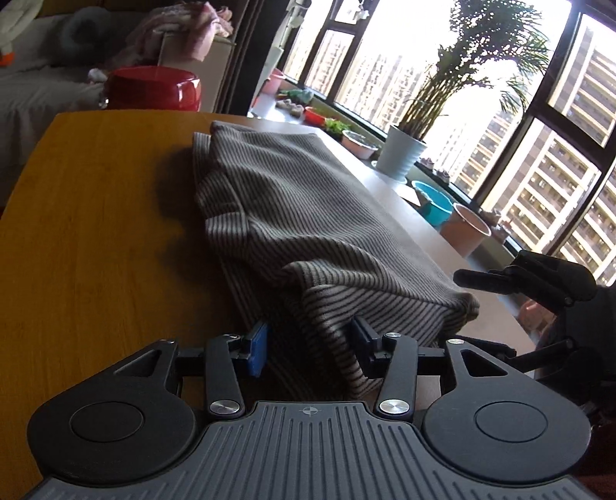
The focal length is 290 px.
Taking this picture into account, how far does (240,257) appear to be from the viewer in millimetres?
197

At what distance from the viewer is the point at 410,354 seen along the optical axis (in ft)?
0.28

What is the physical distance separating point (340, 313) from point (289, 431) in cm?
9.7

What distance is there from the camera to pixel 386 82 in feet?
8.14

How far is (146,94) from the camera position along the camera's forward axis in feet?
1.54

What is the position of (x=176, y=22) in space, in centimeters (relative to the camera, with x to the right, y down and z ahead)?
(-42.0, -73.3, 61.6)

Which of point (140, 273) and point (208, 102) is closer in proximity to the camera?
point (140, 273)

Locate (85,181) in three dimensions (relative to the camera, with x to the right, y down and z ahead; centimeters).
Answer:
(-22.5, -7.3, 21.9)

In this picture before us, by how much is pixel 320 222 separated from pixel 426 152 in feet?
7.81

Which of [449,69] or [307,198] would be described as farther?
[449,69]

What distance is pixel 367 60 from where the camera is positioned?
2567mm

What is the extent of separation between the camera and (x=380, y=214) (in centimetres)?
29.5

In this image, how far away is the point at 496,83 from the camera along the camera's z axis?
1528 millimetres

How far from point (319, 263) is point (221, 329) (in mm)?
76

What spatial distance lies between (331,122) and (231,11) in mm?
1936

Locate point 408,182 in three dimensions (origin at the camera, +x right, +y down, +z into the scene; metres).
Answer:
(0.820, -0.590, 2.224)

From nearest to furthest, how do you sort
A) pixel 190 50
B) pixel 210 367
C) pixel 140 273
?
pixel 210 367 → pixel 140 273 → pixel 190 50

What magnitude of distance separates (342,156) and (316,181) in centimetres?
26.1

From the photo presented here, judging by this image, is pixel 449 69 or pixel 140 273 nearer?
pixel 140 273

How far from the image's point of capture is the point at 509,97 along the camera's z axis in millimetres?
1514

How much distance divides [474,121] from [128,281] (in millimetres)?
2412

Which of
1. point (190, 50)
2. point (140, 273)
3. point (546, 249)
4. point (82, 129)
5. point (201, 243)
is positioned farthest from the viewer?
point (546, 249)

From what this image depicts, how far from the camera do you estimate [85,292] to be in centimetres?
14.8
